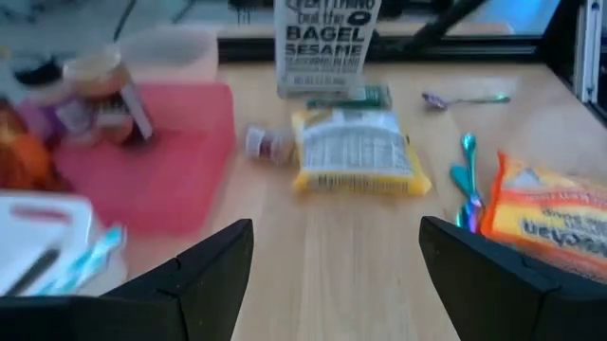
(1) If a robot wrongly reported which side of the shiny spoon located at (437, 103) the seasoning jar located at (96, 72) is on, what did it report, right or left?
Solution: right
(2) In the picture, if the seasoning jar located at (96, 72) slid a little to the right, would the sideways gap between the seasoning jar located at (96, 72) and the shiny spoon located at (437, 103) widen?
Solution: no
